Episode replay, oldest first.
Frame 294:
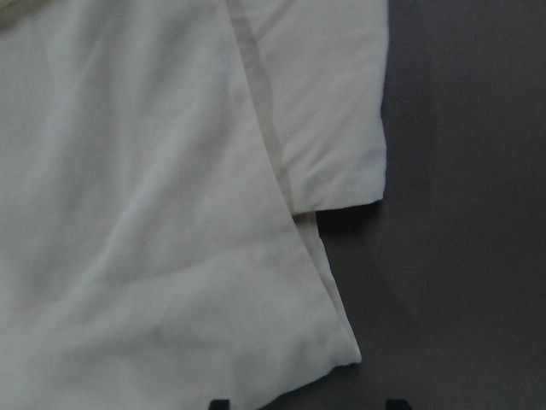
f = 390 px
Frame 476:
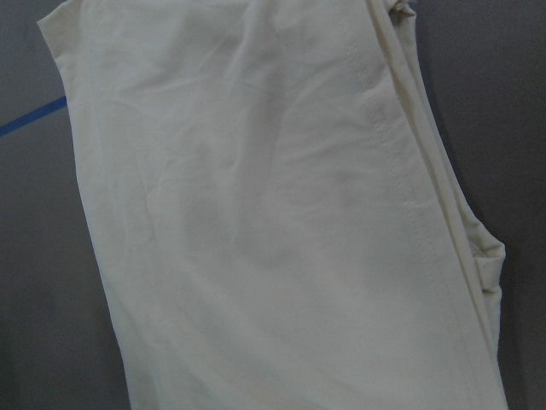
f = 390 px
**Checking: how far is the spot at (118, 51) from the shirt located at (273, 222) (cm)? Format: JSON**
{"estimate_cm": 20.2}

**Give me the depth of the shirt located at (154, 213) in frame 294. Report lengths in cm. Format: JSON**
{"estimate_cm": 16.7}

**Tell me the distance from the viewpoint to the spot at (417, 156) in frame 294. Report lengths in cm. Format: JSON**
{"estimate_cm": 16.1}

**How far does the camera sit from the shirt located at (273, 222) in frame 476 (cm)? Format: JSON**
{"estimate_cm": 28.2}

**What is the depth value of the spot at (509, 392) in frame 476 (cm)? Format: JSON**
{"estimate_cm": 22.9}

